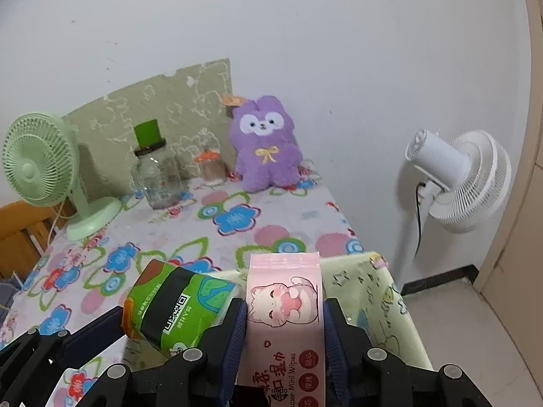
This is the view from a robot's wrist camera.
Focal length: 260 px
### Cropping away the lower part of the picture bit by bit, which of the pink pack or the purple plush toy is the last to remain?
the purple plush toy

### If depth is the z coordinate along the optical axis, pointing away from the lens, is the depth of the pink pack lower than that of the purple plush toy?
yes

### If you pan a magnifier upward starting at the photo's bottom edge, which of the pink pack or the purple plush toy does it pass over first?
the pink pack

